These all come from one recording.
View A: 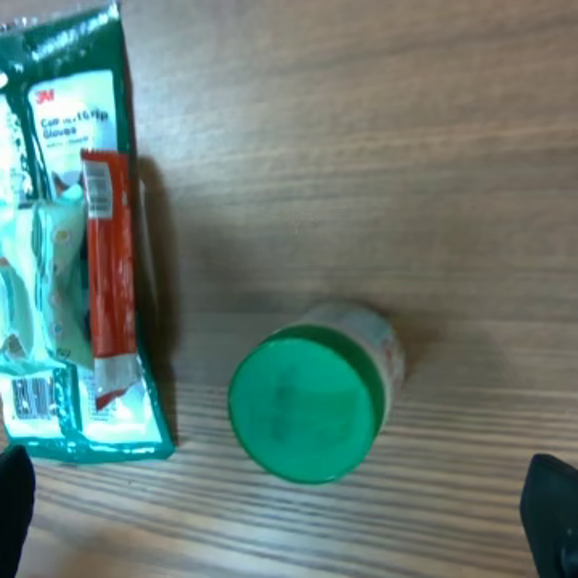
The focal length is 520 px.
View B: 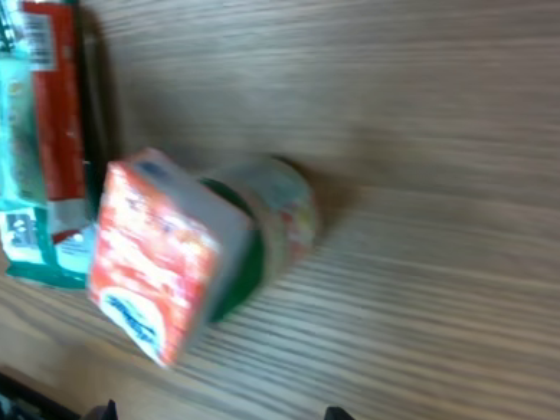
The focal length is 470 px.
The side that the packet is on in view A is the left.
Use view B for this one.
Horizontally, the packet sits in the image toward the left.
